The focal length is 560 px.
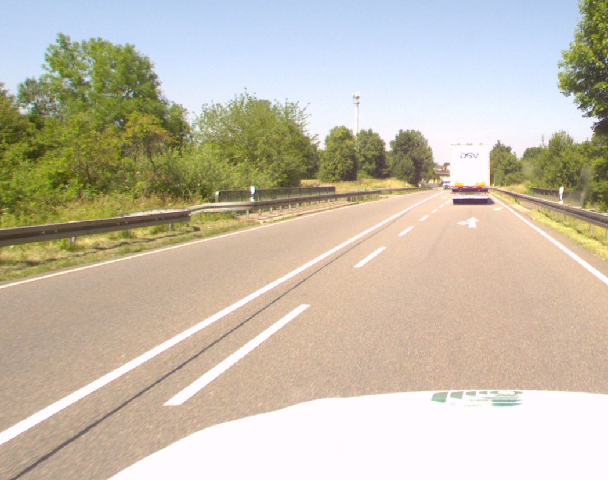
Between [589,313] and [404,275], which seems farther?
[404,275]

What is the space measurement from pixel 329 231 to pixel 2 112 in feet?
64.3

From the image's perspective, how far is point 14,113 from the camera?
31.1m

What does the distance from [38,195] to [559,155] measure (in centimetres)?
3735

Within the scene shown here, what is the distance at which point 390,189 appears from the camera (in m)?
68.5

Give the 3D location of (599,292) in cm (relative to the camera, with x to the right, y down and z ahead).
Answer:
(384, 74, 678)

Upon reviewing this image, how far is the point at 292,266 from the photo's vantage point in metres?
10.6

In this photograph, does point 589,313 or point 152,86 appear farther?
point 152,86

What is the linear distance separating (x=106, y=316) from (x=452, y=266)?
5091 millimetres

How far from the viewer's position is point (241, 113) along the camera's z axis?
43.7 meters

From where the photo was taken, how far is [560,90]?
22.7 meters

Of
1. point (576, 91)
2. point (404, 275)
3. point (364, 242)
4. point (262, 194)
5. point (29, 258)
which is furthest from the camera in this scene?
point (262, 194)

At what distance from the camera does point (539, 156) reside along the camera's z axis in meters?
51.4

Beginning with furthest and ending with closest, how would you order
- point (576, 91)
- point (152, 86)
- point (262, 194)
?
point (152, 86)
point (262, 194)
point (576, 91)

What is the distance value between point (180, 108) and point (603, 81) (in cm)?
2996

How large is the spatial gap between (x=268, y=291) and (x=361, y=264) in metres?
2.58

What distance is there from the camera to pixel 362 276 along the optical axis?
924cm

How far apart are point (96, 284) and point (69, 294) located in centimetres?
84

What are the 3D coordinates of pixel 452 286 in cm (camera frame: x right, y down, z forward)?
(210, 68, 781)

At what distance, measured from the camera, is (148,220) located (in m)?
15.8

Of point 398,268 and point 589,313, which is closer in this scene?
point 589,313

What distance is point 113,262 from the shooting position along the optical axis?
12462 mm

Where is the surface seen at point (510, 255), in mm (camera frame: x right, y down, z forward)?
(4065, 355, 10630)
